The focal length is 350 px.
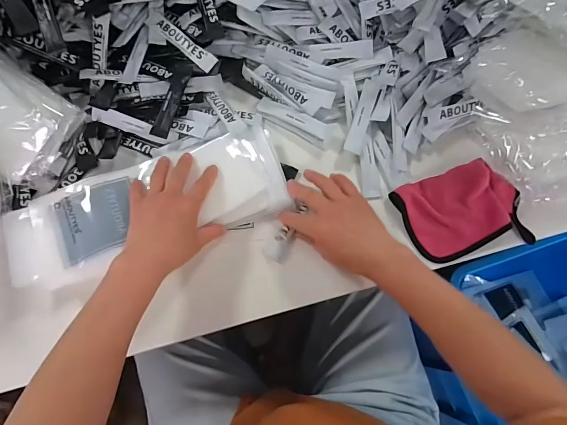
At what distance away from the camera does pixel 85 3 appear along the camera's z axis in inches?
16.92

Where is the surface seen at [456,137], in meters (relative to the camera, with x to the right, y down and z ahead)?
(0.250, -0.109, 0.512)

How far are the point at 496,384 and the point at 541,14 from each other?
37.5 centimetres

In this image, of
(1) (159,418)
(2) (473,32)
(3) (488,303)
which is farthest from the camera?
(3) (488,303)

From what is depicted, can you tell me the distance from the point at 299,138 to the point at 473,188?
0.242 m

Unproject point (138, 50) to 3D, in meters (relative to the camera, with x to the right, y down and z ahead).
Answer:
(-0.210, -0.235, 0.496)

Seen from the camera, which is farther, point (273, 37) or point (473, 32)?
point (273, 37)

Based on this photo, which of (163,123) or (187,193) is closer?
(187,193)

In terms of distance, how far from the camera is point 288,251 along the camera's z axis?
1.482 ft

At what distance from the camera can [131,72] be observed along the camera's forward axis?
0.488 meters

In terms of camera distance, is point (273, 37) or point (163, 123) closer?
point (163, 123)

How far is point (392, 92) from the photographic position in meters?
0.500

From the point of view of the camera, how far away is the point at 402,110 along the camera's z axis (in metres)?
0.497

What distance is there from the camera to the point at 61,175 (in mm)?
479

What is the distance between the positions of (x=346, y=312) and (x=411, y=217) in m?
0.209

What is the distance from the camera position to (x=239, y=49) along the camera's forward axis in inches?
21.24

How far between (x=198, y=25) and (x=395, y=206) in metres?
0.384

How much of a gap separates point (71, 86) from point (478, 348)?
2.109ft

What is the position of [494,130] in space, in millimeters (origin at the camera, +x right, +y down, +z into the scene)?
(277, -107, 466)

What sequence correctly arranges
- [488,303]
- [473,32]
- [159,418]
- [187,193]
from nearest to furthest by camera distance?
[187,193]
[473,32]
[159,418]
[488,303]

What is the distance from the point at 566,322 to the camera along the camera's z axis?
818mm

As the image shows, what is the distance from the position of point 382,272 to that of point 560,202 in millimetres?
269

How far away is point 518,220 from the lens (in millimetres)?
465
